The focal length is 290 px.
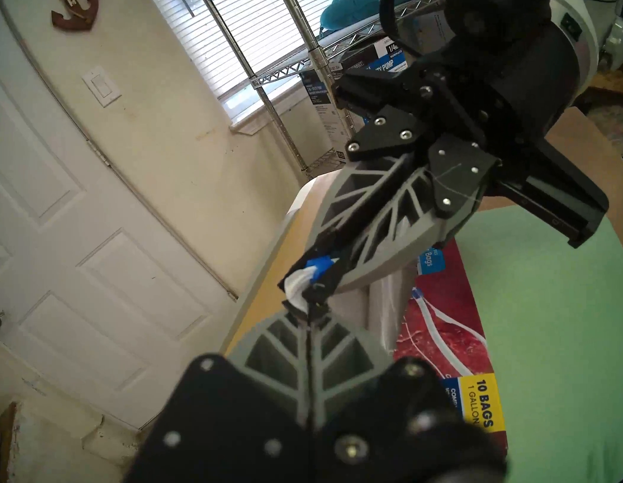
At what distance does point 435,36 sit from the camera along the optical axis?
1.10m

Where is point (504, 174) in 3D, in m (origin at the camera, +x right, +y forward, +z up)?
(0.088, 0.123, 0.030)

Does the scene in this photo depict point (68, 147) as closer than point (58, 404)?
Yes

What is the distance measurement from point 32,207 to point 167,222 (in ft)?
1.50

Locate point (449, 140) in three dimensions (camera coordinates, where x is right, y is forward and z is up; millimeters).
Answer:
(62, 124, 45)

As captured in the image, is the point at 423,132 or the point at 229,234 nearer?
the point at 423,132

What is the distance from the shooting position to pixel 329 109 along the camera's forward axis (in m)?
0.83

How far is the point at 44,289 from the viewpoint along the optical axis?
2.912ft

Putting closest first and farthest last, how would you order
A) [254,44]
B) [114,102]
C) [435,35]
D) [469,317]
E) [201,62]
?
[469,317]
[114,102]
[201,62]
[254,44]
[435,35]

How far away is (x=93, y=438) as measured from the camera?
1.06 m

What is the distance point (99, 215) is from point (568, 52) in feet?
3.86

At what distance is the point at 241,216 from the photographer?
113.4 centimetres

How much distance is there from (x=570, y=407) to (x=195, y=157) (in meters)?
1.09

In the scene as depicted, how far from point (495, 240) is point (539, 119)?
19.3cm

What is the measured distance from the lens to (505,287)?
234 millimetres

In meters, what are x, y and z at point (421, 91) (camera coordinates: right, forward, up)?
(0.052, 0.128, 0.070)

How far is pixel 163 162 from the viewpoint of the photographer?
3.069 ft

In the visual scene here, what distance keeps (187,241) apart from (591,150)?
113.8cm

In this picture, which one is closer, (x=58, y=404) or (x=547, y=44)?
(x=547, y=44)

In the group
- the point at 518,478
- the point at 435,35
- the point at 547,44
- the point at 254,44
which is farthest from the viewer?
the point at 435,35

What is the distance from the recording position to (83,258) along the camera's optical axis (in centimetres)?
93.2

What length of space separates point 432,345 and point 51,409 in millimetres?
1538

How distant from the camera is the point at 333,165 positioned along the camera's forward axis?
110.2cm
